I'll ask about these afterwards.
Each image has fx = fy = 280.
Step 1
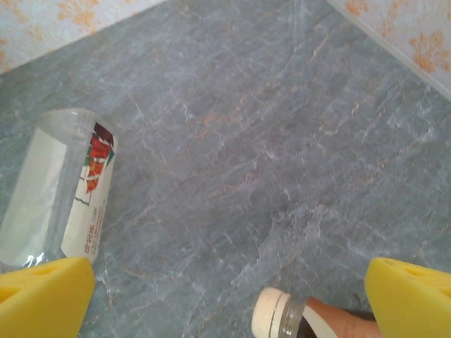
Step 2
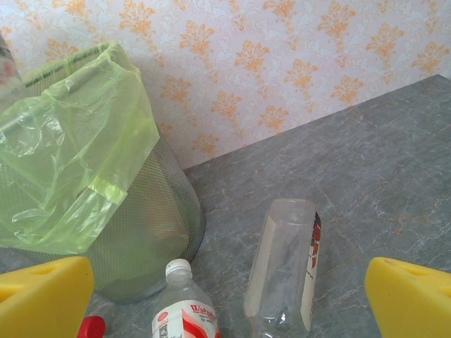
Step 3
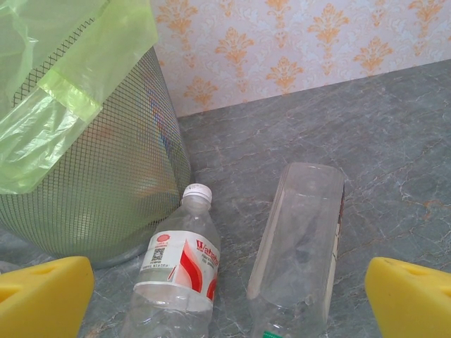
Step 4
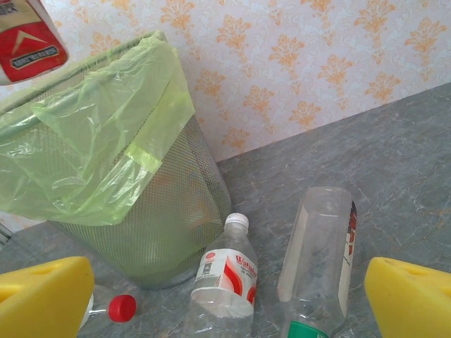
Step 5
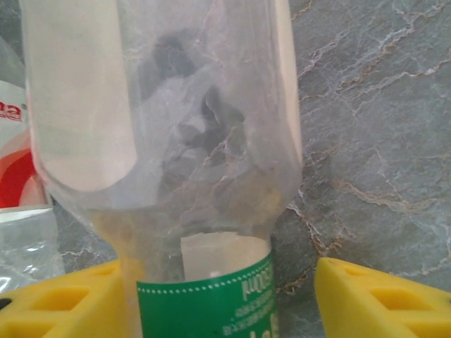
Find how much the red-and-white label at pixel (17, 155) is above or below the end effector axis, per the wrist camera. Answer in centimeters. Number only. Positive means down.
-3.4

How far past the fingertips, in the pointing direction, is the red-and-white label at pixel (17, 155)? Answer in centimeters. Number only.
2.1

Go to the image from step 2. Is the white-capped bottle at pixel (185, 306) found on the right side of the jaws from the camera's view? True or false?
false

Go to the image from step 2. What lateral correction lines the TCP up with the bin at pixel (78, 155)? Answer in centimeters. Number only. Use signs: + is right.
-12.6

